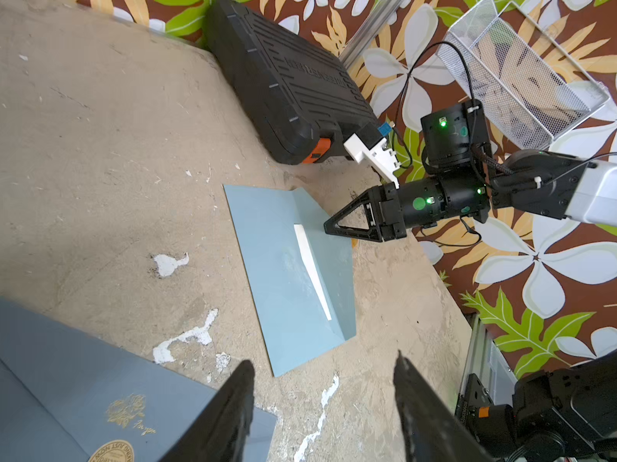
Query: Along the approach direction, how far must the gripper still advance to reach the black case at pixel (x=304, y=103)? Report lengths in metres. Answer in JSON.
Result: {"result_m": 0.395}
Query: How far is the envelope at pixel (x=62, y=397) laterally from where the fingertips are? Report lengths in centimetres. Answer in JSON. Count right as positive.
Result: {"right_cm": -17.0}
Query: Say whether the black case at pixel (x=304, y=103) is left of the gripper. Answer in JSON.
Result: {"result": true}
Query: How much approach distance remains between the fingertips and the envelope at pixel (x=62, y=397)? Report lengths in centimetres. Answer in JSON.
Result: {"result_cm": 3.9}
